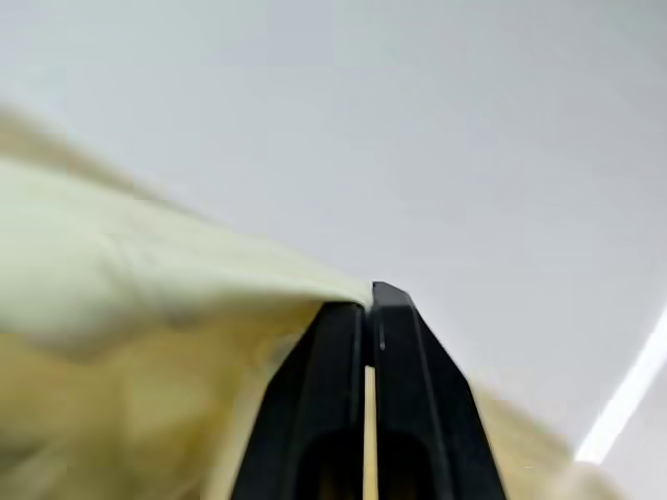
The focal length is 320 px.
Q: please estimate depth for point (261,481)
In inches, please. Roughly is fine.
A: 2in
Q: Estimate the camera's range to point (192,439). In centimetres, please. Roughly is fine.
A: 15cm
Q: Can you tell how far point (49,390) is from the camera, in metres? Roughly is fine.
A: 0.13m
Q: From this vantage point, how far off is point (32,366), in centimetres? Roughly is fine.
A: 12cm
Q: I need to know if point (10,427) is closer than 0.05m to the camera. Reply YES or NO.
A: NO
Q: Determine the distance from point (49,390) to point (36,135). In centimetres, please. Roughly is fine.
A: 15cm
